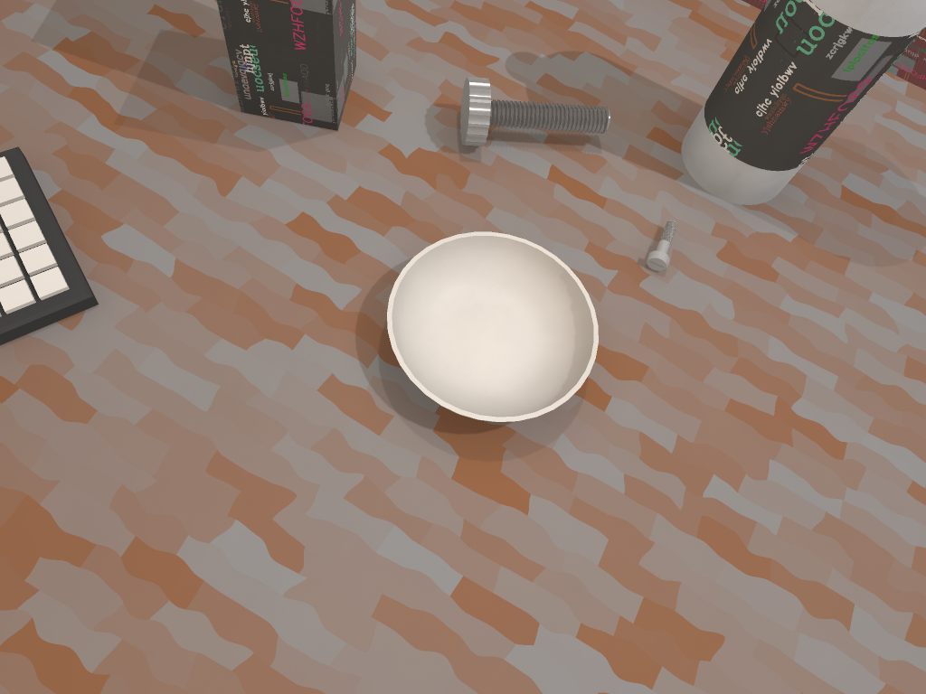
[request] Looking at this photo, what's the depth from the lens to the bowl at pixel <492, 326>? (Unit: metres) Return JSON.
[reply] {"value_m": 0.433}
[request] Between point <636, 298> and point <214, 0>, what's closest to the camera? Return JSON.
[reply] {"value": "point <636, 298>"}
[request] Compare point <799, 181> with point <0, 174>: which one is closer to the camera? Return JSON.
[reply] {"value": "point <0, 174>"}
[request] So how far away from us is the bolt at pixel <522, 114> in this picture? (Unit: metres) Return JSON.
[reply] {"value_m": 0.485}
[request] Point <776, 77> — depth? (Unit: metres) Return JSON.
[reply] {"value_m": 0.423}
